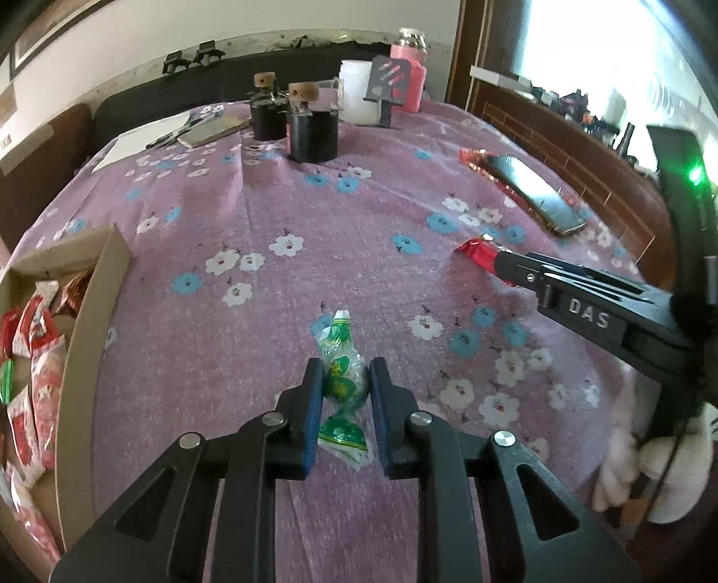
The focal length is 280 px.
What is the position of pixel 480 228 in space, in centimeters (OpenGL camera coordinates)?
(12.4, 6.0, -22.8)

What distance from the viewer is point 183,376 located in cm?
13.1

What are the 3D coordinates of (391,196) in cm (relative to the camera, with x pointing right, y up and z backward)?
(4.3, 9.1, -24.3)

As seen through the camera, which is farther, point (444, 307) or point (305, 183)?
point (305, 183)

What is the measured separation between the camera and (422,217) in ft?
0.75

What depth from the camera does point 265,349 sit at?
147 mm

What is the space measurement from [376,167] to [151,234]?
236mm

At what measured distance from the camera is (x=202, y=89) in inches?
37.25

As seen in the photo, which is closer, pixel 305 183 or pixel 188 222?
pixel 188 222

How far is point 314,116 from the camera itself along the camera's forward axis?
0.24 metres

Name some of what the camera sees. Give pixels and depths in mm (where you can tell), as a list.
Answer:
- purple flowered tablecloth (278, 197): 232 mm
- green-and-clear twisted candy wrapper (342, 377)
- shallow brown cardboard tray (97, 287)

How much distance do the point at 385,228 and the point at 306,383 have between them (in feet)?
0.50

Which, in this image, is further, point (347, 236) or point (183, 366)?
point (347, 236)

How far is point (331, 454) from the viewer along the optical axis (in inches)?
4.51

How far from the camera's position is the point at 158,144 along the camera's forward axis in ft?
1.10

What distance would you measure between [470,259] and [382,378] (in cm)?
14.2

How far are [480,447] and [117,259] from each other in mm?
244

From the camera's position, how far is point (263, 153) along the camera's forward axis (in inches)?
11.54
